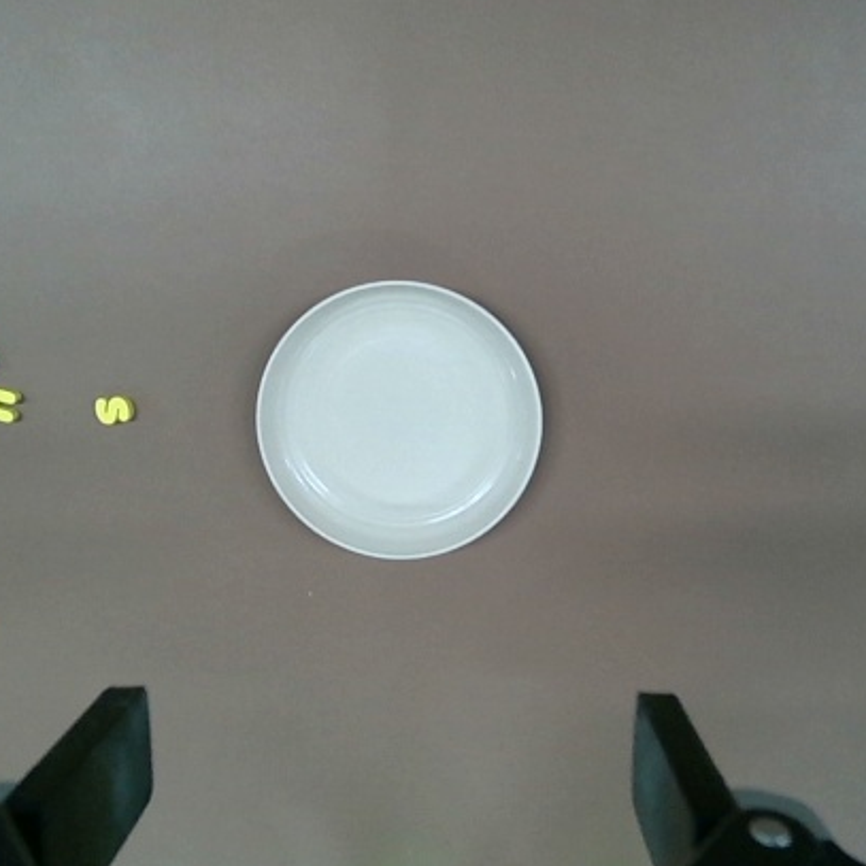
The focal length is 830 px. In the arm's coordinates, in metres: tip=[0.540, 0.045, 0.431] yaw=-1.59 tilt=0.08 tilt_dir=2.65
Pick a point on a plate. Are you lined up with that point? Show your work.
Plate: at (398, 409)
Where the gripper would land: (455, 382)
Gap right in the image ≈ -0.041 m
Gap up in the image ≈ -0.019 m
Image right, in the arm's axes = (cos(yaw), sin(yaw)) = (cos(-1.59), sin(-1.59)) = (-0.019, -1.000)
Image up, in the arm's axes = (-sin(yaw), cos(yaw)) = (1.000, -0.019)
Move = gap right × image right + gap up × image up = -0.041 × (-0.019, -1.000) + (-0.019) × (1.000, -0.019) = (-0.018, 0.041) m
Goal = tip + move = (0.540, 0.045) + (-0.018, 0.041) = (0.522, 0.086) m
Length of the move = √((-0.018)² + 0.041²) = 0.045 m
Lined up (within 0.02 m)? 0.045 ≥ 0.02, so no
